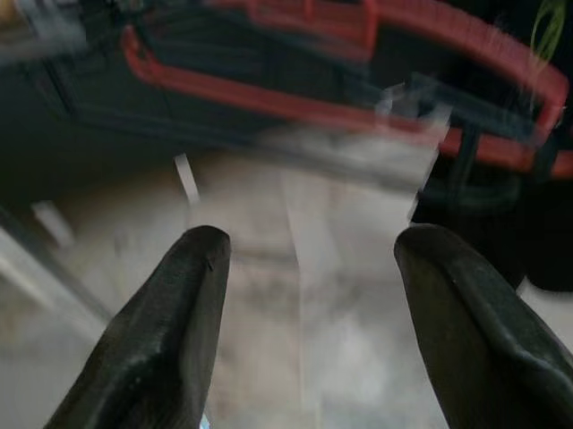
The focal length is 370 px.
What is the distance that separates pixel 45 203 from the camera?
2.855 feet

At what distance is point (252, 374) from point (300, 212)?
19.07 inches

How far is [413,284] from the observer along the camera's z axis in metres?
0.092

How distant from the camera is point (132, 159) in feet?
2.887

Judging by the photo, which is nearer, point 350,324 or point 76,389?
point 76,389

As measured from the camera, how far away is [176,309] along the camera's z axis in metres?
0.062

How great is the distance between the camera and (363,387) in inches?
29.58

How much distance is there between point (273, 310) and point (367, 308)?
0.225 metres

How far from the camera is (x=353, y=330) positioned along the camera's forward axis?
83.1cm

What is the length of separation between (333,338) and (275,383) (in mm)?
162

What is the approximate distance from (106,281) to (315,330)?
0.553 meters

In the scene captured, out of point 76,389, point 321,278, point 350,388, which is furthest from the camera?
point 321,278

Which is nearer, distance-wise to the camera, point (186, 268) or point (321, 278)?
point (186, 268)

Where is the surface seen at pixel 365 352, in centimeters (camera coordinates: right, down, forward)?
(16.5, 31.1, 79.8)

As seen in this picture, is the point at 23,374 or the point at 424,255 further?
the point at 23,374

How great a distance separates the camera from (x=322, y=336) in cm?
82.6

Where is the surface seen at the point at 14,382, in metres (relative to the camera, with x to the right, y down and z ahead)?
(-0.612, 0.378, 0.794)

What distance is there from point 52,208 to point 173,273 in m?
1.072

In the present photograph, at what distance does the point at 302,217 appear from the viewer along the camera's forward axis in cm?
107.5

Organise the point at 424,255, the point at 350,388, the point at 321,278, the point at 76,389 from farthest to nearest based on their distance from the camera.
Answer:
the point at 321,278, the point at 350,388, the point at 424,255, the point at 76,389

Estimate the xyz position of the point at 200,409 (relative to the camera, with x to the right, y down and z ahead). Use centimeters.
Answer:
(-1.8, 3.9, 7.1)

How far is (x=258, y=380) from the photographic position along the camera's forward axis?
772 mm

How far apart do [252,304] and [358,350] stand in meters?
0.273
